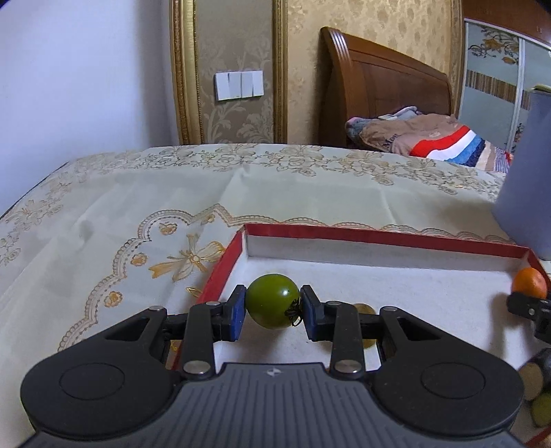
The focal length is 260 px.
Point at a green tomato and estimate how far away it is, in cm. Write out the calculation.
Location: (272, 293)
Opposite edges: (264, 327), (278, 274)
Apparent size = √((278 − 264)² + (327 − 274)²) = 55 px
True size ≈ 3.1 cm
Depth = focal length × true size ÷ apparent size = 260 × 3.1 ÷ 55 = 14.7 cm
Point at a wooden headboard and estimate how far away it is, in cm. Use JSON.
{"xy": [374, 80], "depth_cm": 102.4}
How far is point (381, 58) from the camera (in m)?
1.034
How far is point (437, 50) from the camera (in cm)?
148.8
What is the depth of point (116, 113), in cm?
61.2
